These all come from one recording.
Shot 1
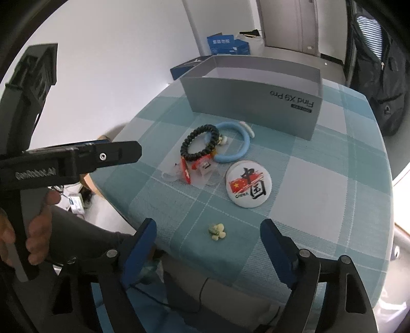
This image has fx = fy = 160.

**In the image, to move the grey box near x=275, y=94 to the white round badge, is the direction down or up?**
down

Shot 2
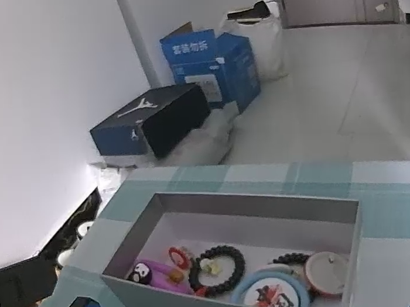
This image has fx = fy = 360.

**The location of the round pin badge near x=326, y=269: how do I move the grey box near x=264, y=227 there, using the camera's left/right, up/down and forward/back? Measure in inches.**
1.9 in to the right, 1.2 in down, 1.0 in back

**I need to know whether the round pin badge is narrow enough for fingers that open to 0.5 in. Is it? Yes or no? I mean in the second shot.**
no

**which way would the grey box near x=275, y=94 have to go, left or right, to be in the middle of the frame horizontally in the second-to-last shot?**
left

